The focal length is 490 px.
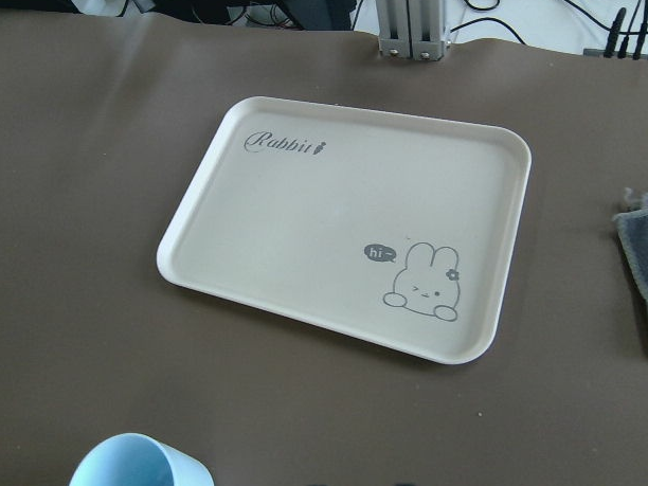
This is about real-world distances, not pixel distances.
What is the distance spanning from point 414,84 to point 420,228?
16.5 centimetres

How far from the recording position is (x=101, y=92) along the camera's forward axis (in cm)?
59.9

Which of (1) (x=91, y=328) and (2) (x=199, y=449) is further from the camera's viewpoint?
(1) (x=91, y=328)

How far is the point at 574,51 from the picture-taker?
0.601m

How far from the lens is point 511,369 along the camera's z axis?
361mm

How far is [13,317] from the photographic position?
0.477 metres

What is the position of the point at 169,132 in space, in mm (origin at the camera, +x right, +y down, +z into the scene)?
(-171, -123, 544)

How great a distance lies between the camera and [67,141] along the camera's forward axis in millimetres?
573

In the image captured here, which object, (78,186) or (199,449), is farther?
(78,186)

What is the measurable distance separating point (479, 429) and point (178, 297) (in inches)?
10.87

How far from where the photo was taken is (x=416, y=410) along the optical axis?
362mm

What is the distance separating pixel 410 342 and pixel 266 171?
22.2 centimetres

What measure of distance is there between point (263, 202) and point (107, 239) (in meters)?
0.167

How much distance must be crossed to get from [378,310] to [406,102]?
0.219 meters

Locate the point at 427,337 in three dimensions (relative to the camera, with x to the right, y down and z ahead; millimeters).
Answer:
(81, 74, 383)

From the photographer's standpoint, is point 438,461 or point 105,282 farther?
point 105,282

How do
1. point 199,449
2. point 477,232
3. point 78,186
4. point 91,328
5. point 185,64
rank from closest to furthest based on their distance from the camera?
point 199,449, point 477,232, point 91,328, point 78,186, point 185,64

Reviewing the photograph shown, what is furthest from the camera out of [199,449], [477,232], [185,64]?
[185,64]

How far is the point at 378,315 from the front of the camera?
399 millimetres

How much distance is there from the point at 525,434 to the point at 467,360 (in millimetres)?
62

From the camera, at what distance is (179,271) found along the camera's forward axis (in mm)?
458

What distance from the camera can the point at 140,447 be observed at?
328 millimetres

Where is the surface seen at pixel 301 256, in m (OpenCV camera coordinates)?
(-0.020, 0.012, 0.438)
